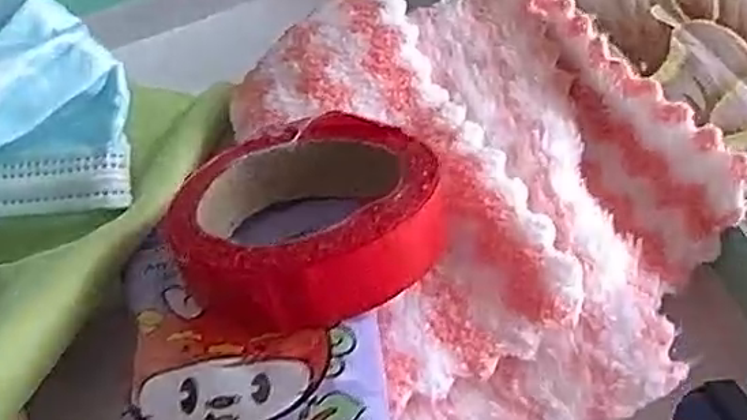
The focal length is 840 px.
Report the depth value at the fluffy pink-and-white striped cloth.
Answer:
7.5 inches or so.
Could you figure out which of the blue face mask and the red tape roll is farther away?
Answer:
The blue face mask is the more distant one.
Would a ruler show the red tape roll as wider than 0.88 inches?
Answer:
Yes.
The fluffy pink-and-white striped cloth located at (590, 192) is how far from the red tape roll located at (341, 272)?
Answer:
Estimated: 2.9 inches.
